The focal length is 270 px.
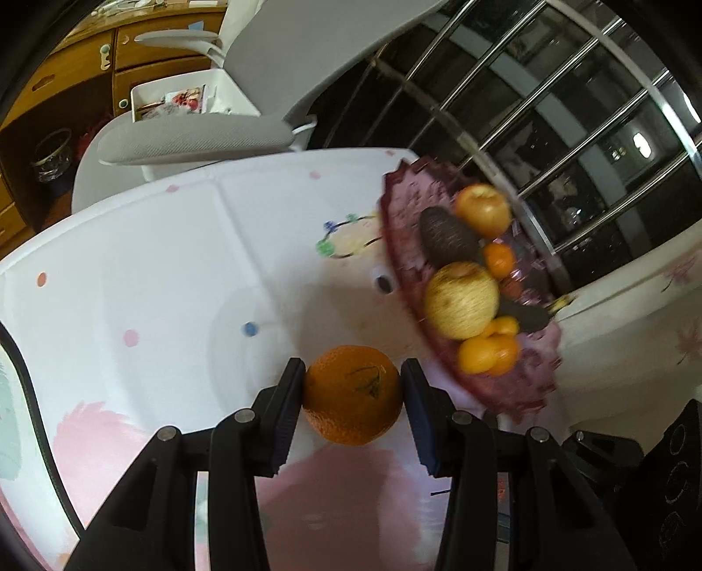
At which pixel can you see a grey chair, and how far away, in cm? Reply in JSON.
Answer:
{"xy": [193, 136], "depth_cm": 20.3}

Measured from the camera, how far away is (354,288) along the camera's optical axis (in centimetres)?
23.7

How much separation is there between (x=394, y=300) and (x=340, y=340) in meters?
0.070

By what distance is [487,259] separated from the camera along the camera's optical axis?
0.943ft

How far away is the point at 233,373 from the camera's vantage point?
16.8 cm

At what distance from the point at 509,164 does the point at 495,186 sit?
55 millimetres

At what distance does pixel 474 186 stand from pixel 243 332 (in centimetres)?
27.2

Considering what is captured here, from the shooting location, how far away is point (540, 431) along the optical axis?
6.1cm

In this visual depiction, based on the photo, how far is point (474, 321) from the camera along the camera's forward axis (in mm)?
201

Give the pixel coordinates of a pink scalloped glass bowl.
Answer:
(404, 220)

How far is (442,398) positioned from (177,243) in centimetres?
21.0

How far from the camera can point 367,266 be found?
0.254m

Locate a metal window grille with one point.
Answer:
(549, 110)

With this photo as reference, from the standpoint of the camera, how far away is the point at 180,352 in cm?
15.6

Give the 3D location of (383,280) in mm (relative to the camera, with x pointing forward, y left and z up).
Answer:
(255, -32, 16)

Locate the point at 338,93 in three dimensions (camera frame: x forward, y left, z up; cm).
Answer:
(59.2, 3.1, 56.3)

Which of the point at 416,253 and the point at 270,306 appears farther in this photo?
the point at 416,253

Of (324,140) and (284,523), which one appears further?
(324,140)

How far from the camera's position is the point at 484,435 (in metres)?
0.064
